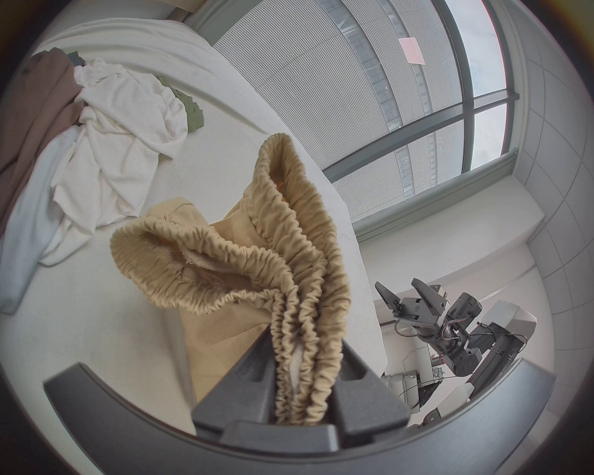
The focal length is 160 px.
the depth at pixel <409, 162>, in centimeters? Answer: 124.5 centimeters
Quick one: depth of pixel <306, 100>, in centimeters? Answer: 90.8 centimeters
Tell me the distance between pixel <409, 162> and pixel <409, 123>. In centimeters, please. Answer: 36.0 centimeters
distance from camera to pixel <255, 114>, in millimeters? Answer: 506 millimeters
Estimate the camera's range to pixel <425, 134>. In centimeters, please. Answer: 97.1 centimeters
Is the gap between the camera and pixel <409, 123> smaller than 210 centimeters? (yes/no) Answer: yes
